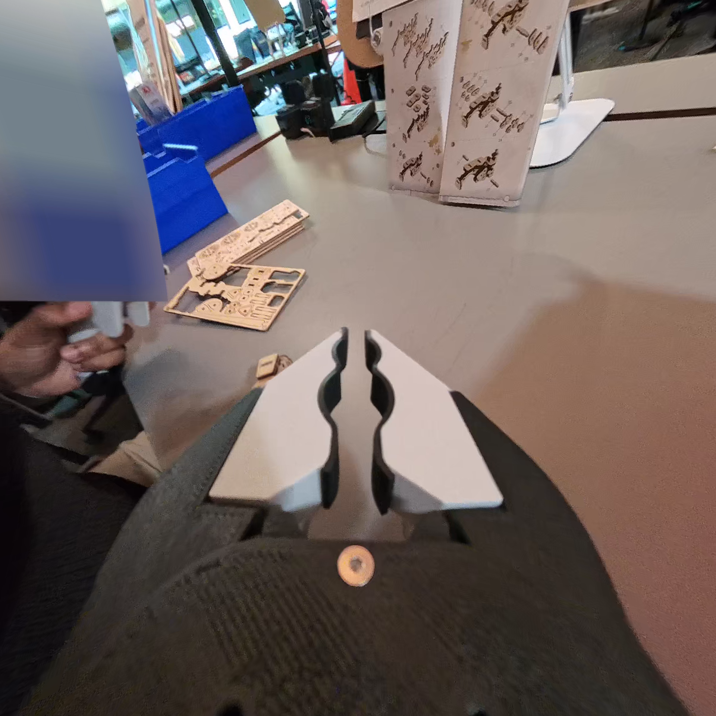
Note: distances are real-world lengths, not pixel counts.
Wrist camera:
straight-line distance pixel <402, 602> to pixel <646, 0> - 190 inches.
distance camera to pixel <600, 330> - 8 inches.
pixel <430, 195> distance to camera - 15 inches.
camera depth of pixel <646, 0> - 104 inches.
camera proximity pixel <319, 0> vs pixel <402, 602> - Pixel <402, 602>.
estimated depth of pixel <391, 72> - 13 inches.
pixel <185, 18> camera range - 157 inches.
